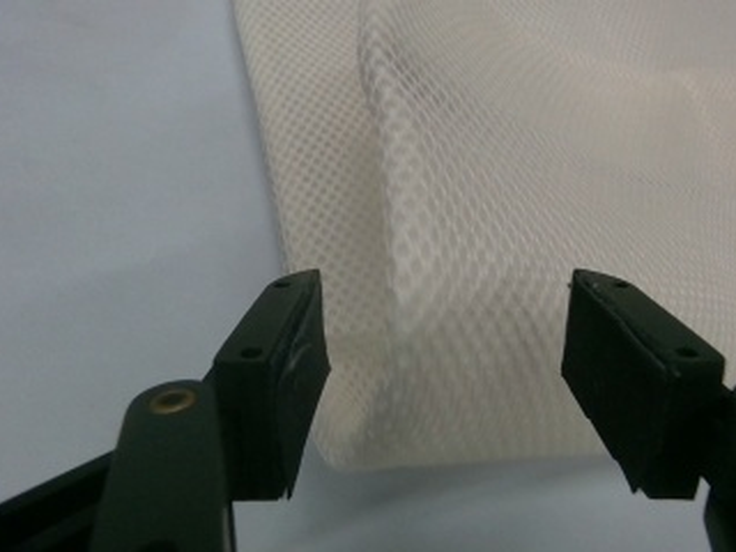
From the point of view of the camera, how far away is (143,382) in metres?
0.158

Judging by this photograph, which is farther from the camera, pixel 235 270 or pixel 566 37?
pixel 566 37

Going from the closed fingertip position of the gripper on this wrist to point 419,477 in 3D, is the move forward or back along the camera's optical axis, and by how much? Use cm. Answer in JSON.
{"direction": "forward", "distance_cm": 4.5}

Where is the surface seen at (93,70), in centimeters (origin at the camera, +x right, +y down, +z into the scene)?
(-10.6, -8.0, 19.9)

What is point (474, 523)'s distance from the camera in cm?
15.5

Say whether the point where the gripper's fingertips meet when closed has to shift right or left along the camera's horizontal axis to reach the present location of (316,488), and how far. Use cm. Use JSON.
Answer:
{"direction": "left", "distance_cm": 3.2}

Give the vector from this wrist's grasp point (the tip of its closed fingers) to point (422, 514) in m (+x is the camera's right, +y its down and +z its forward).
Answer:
(0.000, 0.067, 0.041)

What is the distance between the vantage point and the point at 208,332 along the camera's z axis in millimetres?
166

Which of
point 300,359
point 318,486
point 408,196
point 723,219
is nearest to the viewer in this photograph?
point 300,359

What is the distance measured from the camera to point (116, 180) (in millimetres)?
183

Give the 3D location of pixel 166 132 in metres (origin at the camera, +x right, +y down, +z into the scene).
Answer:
(-0.076, -0.054, 0.193)

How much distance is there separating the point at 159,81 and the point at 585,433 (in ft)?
0.646

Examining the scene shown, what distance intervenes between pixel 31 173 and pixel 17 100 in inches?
1.29

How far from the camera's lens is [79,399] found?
0.505 ft

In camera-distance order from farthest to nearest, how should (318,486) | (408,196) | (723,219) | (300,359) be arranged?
(723,219)
(318,486)
(408,196)
(300,359)

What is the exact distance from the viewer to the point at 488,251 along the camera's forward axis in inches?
4.63

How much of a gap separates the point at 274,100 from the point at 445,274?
134mm

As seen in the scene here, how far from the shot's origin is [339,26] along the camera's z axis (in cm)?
22.4

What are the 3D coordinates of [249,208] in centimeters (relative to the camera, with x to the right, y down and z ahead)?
(-4.3, -2.5, 18.6)

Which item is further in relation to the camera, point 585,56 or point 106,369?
point 585,56

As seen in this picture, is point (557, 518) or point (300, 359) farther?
point (557, 518)

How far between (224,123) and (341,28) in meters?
0.072

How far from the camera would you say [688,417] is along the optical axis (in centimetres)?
6.7

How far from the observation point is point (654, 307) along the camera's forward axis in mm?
82

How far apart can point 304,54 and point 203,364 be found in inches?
5.36

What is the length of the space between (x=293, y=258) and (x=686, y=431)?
0.132 metres

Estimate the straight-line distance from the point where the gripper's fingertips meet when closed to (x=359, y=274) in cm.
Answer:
5.7
